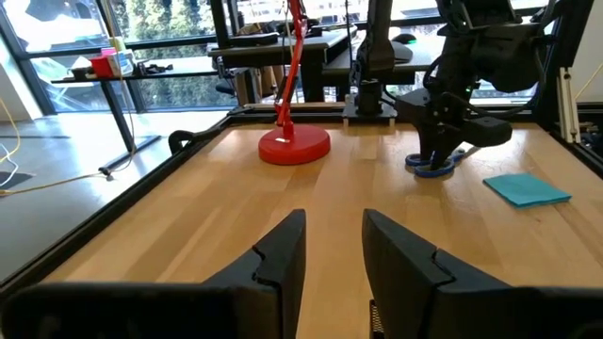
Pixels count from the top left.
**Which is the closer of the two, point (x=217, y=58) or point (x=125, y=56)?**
Point (x=217, y=58)

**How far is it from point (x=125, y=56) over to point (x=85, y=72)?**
0.36 m

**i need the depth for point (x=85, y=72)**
2.34 m

